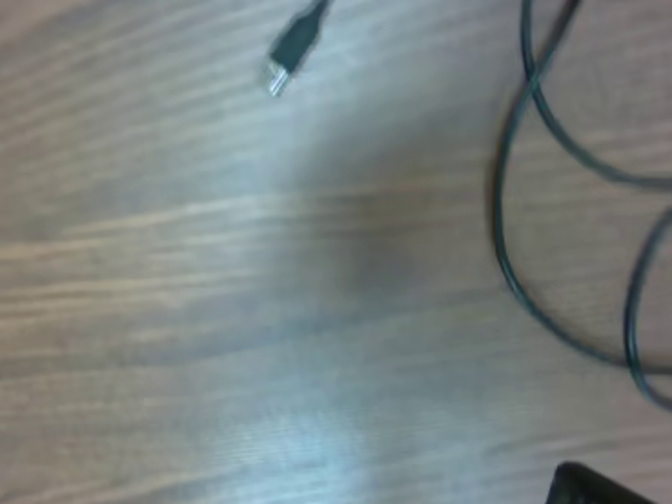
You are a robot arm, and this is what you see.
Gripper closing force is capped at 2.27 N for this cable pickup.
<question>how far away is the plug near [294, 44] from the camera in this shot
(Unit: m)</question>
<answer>0.294</answer>
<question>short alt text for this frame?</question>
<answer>Dark cable and plug on wood-grain surface</answer>
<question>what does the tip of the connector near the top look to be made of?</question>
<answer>Shiny metal</answer>
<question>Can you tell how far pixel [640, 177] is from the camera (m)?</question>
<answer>0.309</answer>
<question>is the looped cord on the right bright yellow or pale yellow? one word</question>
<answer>Black</answer>
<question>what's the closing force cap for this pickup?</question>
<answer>2.27 N</answer>
